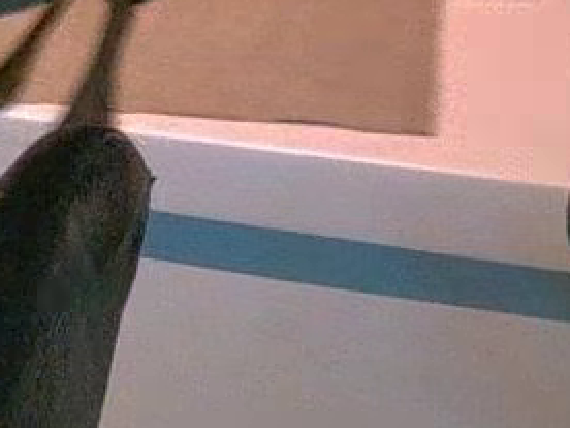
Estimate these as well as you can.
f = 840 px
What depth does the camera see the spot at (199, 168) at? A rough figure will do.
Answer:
29 centimetres
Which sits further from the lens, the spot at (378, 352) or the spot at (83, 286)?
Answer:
The spot at (378, 352)
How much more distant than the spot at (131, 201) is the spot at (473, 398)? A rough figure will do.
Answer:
24 centimetres
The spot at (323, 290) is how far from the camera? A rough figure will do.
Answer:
32 centimetres
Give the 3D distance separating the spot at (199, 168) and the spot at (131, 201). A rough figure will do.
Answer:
19 centimetres
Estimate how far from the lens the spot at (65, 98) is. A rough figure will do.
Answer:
30 centimetres
